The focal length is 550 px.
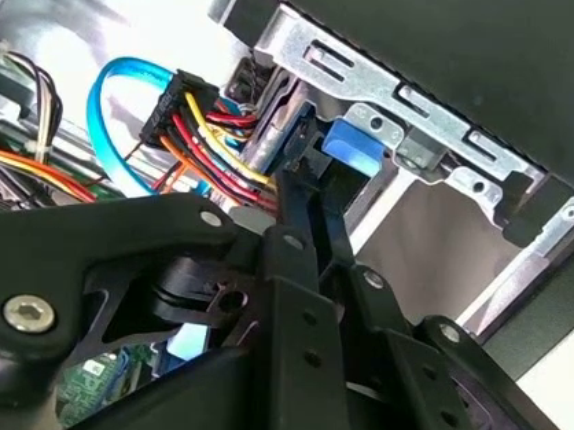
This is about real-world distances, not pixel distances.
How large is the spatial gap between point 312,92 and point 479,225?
91 millimetres

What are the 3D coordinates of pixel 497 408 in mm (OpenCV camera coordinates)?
(41, 37, 104)

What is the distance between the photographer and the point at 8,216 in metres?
0.081

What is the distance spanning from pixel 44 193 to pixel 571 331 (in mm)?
225

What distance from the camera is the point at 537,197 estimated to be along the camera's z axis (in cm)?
15.0

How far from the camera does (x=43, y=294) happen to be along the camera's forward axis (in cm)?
7.2

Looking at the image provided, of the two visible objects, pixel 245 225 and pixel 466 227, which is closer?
pixel 245 225

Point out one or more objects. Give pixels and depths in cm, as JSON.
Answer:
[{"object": "blue carrier", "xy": [356, 144], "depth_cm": 15.2}]

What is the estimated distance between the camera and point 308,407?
73 millimetres

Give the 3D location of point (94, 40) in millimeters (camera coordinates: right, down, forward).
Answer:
(-105, -95, 296)

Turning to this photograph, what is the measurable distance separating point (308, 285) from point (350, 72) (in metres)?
0.056

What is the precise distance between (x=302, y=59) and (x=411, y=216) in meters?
0.175

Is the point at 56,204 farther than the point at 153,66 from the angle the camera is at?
Yes

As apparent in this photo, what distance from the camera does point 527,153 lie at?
140 millimetres

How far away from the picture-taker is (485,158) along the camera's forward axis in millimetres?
145

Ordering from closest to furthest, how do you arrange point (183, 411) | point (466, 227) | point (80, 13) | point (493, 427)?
point (183, 411) < point (493, 427) < point (466, 227) < point (80, 13)

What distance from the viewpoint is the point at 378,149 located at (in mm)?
154

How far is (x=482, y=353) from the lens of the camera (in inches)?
4.67
